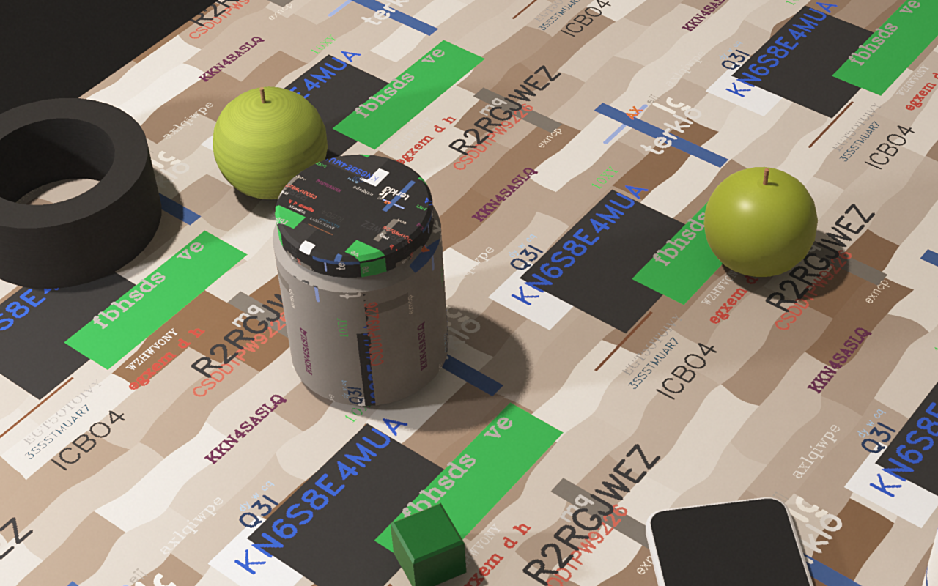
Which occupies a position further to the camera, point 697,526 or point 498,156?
point 498,156

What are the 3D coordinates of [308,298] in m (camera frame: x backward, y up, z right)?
(-0.849, -0.003, -0.080)

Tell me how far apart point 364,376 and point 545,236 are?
0.17 meters

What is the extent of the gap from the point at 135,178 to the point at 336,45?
214 millimetres

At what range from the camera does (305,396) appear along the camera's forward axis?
0.91 metres

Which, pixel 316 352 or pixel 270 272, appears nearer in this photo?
pixel 316 352

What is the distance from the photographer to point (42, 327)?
3.133 feet

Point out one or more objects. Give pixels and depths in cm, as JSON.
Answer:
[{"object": "jar", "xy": [362, 279], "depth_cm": 83.6}]

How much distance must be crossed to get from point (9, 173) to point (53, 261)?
0.281 ft

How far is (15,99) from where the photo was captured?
96.59 inches

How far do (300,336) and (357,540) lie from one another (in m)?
0.11

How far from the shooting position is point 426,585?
0.82m

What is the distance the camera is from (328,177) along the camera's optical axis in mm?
867

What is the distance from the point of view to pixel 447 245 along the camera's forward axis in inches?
38.95

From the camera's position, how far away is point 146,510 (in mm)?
861

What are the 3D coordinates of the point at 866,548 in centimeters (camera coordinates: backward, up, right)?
(-83.0, -12.5, 19.4)

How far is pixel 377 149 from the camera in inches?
41.40

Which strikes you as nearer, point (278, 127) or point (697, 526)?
point (697, 526)
